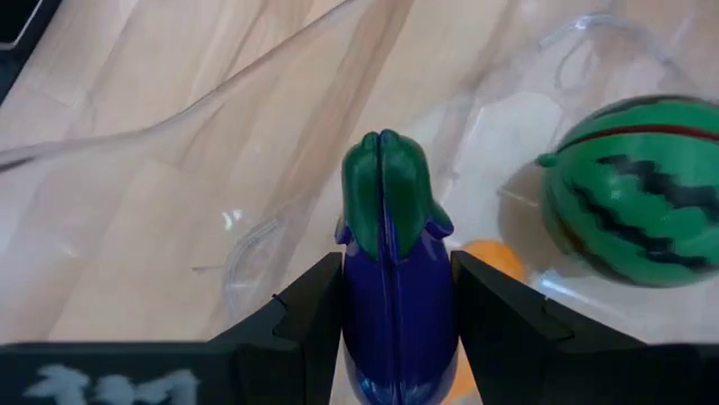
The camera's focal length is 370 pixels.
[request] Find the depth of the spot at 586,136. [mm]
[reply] about 112 mm
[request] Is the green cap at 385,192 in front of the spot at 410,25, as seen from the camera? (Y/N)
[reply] Y
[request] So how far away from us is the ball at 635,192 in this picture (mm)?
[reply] about 98 mm
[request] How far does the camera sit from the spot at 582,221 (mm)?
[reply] about 109 mm
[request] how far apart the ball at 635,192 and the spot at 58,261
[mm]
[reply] about 238 mm
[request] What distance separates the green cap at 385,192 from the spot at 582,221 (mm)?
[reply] about 68 mm
